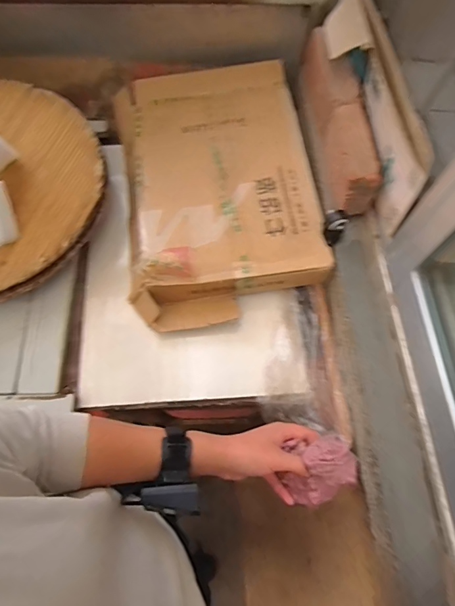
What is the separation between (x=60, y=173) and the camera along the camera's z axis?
0.752m

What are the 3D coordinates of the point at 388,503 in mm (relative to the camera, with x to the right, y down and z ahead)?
(227, 283, 559)

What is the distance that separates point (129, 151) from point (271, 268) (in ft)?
1.424

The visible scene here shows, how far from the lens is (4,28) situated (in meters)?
0.815

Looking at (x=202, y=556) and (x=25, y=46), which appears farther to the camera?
(x=202, y=556)

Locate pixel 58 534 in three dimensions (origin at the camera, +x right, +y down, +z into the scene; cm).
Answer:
(-12.7, 17.5, 30.0)

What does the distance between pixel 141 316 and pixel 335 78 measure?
55.5 centimetres

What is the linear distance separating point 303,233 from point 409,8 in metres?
0.471

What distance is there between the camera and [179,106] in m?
0.865

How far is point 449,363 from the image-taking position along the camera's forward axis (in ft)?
1.757

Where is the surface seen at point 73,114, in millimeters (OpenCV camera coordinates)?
(-309, -379, 798)

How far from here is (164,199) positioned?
2.542 feet

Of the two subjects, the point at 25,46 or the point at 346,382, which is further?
the point at 25,46

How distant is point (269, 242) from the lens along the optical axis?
0.710 metres

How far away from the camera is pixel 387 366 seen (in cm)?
61.6

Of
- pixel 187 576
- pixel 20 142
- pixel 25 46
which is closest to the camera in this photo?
pixel 187 576

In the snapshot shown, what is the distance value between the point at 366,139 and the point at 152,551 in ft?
2.204

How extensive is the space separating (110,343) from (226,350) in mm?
213

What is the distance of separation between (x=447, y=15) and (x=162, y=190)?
0.654 meters

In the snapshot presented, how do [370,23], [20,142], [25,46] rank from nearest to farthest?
[370,23], [20,142], [25,46]

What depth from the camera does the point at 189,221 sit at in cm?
74.3

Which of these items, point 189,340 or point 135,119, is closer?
point 189,340

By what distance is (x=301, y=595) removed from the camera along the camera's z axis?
927 mm
